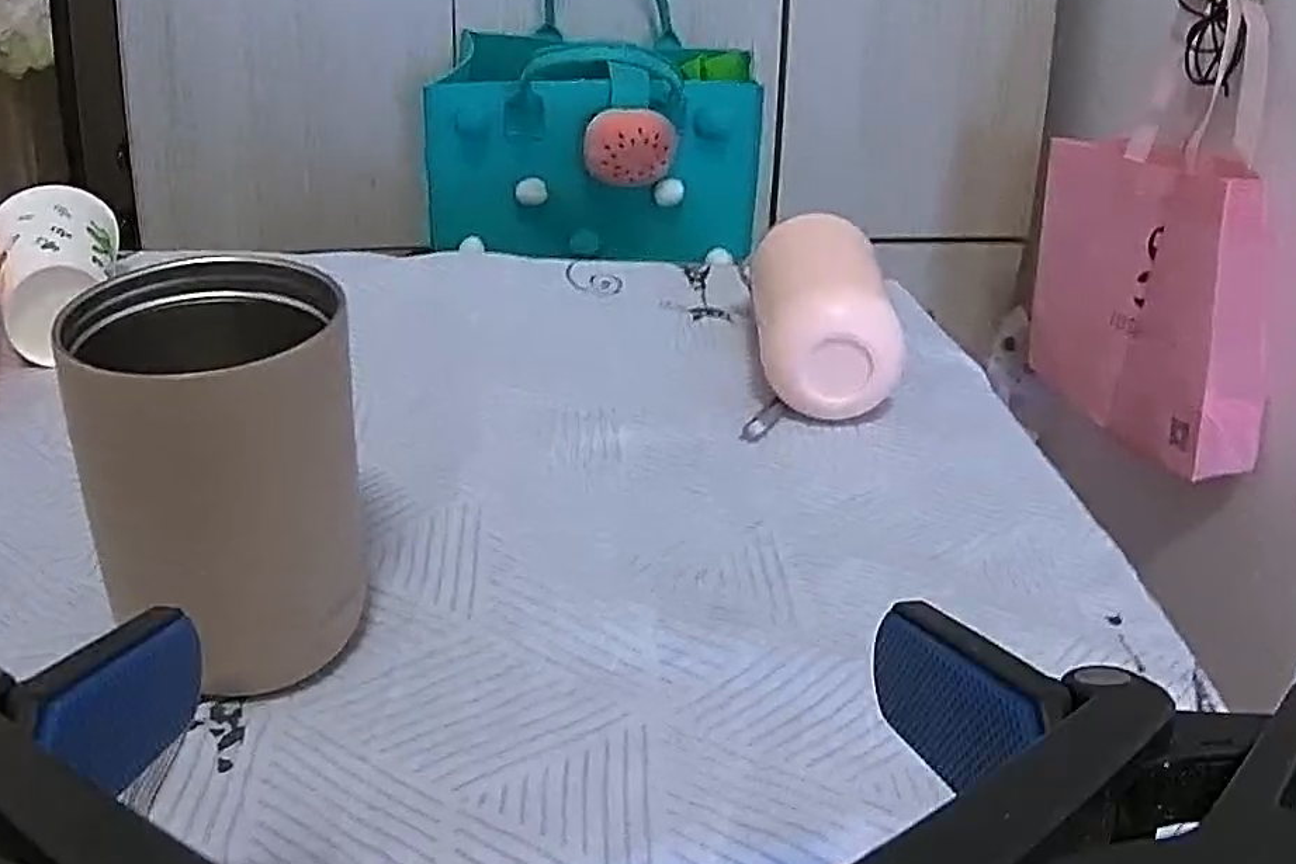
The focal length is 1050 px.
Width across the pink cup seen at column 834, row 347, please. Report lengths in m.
0.056 meters
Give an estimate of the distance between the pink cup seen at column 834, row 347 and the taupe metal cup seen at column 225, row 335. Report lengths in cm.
23.7 centimeters
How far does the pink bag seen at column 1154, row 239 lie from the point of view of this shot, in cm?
83.2 centimeters
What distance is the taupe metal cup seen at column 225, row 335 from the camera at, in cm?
26.9 centimeters
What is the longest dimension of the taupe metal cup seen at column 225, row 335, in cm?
11.8 centimeters
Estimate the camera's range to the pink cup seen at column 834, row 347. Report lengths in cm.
39.7 centimeters
